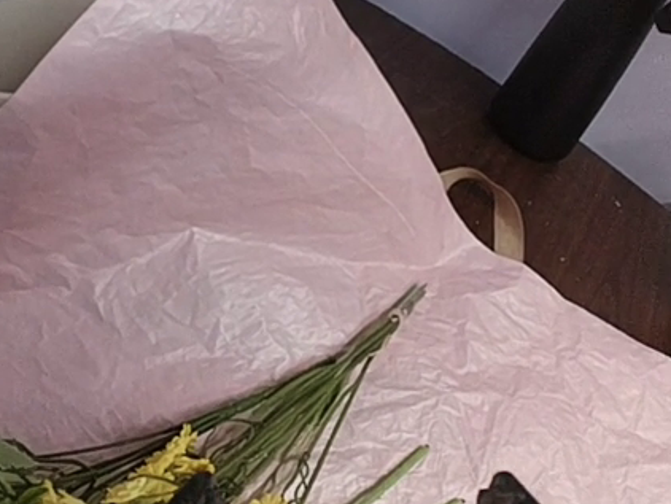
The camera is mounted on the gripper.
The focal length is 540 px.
Checking alignment with the beige ribbon at (x=509, y=226): does the arm go left or right? -> Should be right.
Still short of the beige ribbon at (x=509, y=226) after the jaws advance 20 cm straight ahead? Answer yes or no. -> Yes
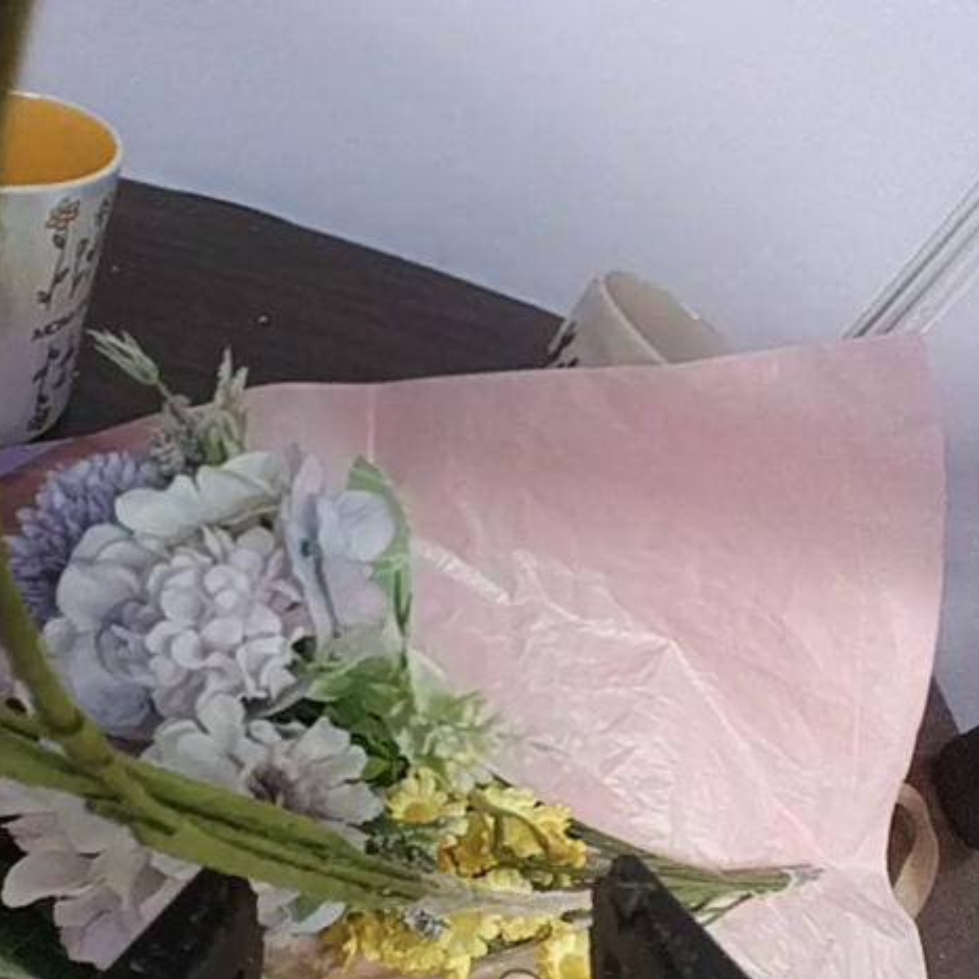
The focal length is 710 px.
Checking alignment with the cream mug at (x=59, y=156): does the arm go left or right? -> Should be left.
Still short of the cream mug at (x=59, y=156) after the jaws advance 30 cm straight ahead? Answer yes or no. -> No
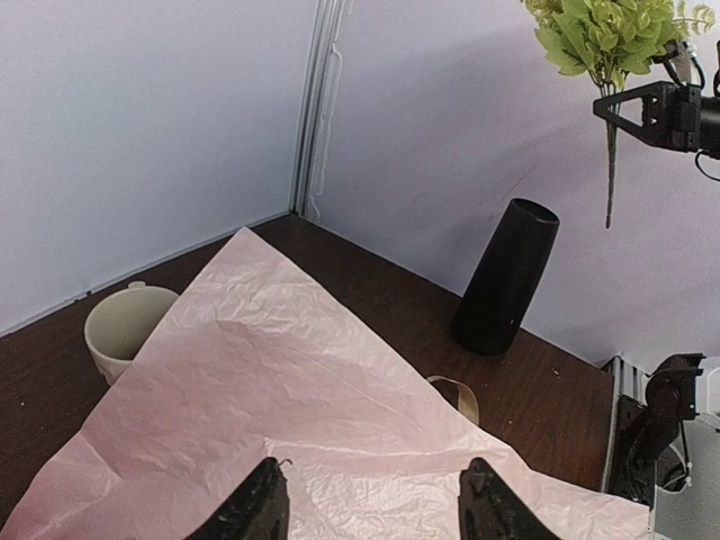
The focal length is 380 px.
Checking alignment with the vase at (x=506, y=278): does the arm go left or right? -> Should be right.
Still short of the vase at (x=506, y=278) after the jaws advance 20 cm straight ahead? Answer yes or no. -> Yes
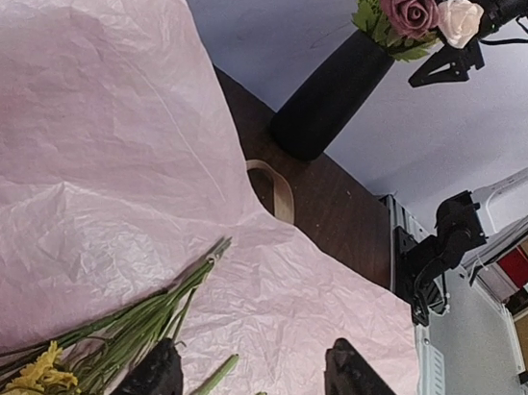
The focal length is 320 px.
Checking alignment with the beige ribbon at (x=282, y=191): does the arm go left or right? -> Should be right.
Still short of the beige ribbon at (x=282, y=191) after the jaws advance 10 cm straight ahead? Answer yes or no. -> Yes
